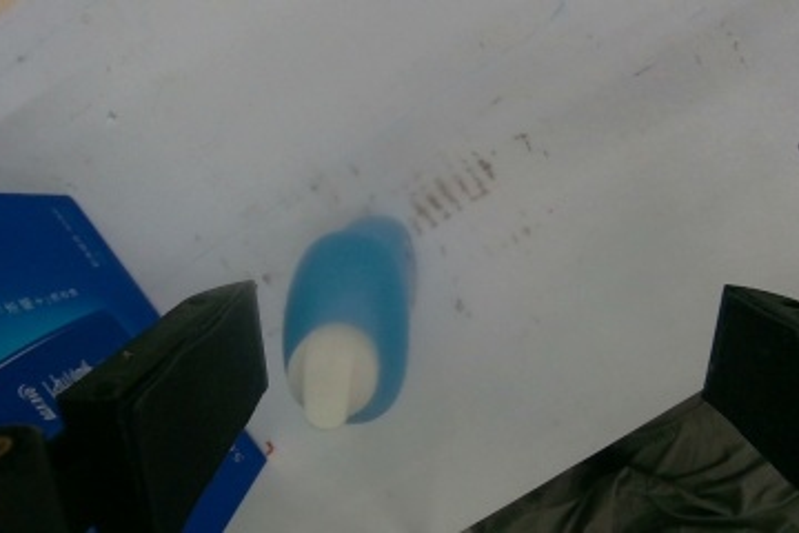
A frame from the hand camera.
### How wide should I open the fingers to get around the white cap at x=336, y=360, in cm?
3.3 centimetres

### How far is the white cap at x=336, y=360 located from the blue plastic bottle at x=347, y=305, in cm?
2.5 centimetres

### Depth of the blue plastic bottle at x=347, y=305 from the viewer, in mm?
189 millimetres

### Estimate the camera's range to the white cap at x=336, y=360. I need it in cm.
17.2 centimetres

